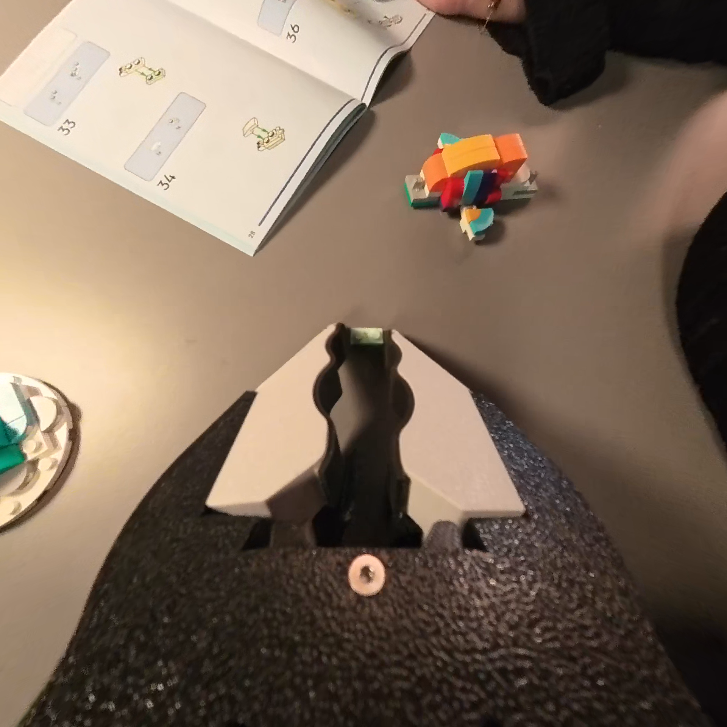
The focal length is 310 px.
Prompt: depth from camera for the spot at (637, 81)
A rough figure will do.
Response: About 9 inches from the camera.

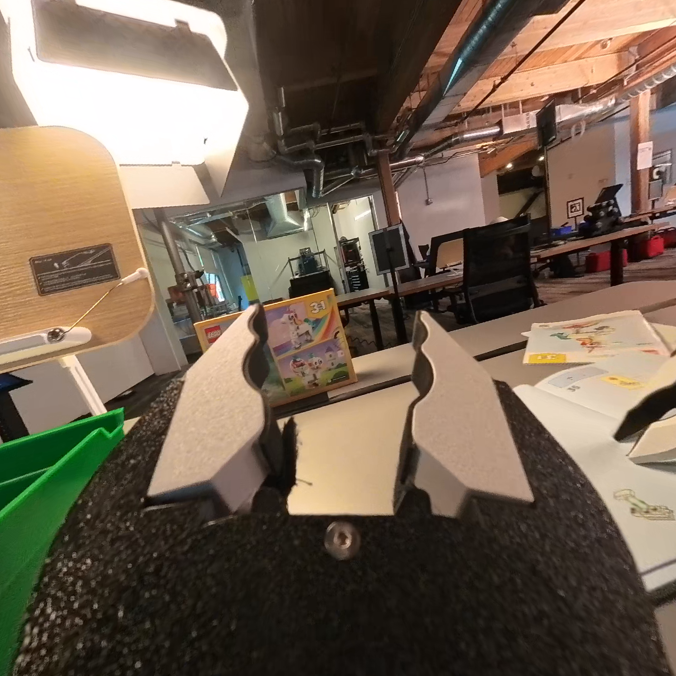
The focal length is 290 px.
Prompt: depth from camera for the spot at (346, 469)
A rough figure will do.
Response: About 10 inches from the camera.

